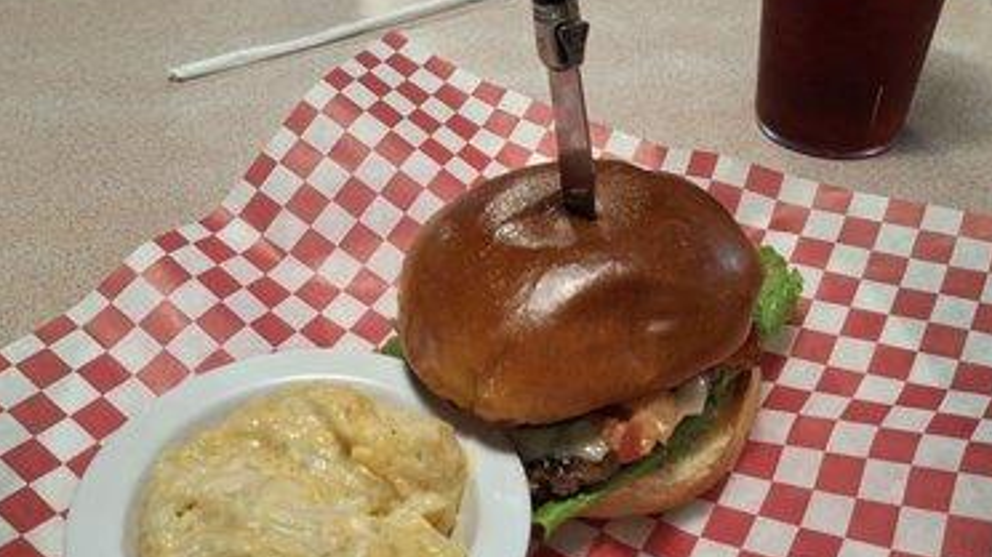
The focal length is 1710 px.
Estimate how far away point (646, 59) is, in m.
0.74
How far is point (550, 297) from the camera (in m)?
0.51
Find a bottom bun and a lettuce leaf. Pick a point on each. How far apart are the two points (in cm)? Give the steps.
Bottom bun: pixel (692, 462), depth ≈ 52.8 cm
Lettuce leaf: pixel (641, 465), depth ≈ 52.0 cm
Offset in the image plane ≈ 1.6 cm
Depth offset = 52.8 − 52.0 = 0.8 cm
Straight-line distance = √(offset in the image plane² + depth offset²) = √(1.6² + 0.8²) = 1.8 cm
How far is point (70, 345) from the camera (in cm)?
56.2
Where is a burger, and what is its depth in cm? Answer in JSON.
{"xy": [598, 331], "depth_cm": 51.1}
